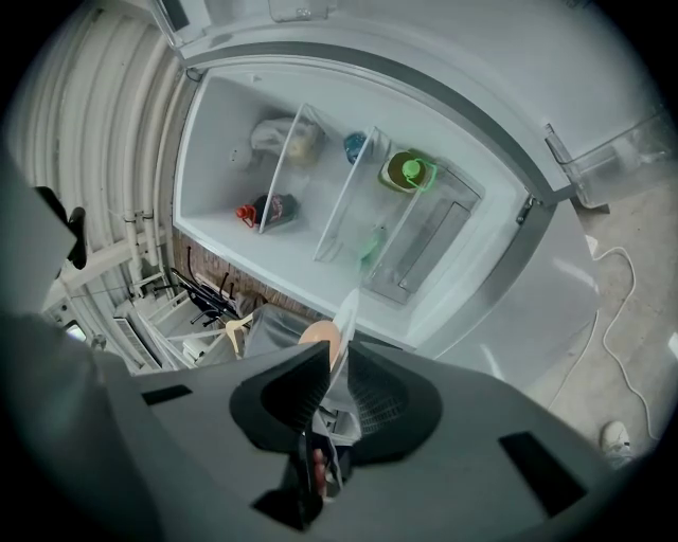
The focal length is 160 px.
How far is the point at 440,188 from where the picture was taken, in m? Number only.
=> 0.299
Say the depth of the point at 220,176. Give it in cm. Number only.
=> 41.0
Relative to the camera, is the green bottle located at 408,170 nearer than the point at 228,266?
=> Yes
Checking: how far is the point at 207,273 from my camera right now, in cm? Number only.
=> 125.4
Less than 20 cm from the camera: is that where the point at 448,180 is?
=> No
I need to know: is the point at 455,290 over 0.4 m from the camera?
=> No
